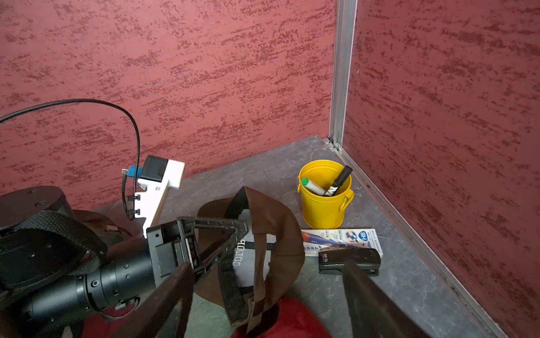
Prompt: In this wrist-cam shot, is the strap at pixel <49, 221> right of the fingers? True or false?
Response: False

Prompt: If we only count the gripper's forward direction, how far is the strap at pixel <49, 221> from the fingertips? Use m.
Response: The axial distance from the jaws to the strap at pixel <49, 221> is 0.05 metres.

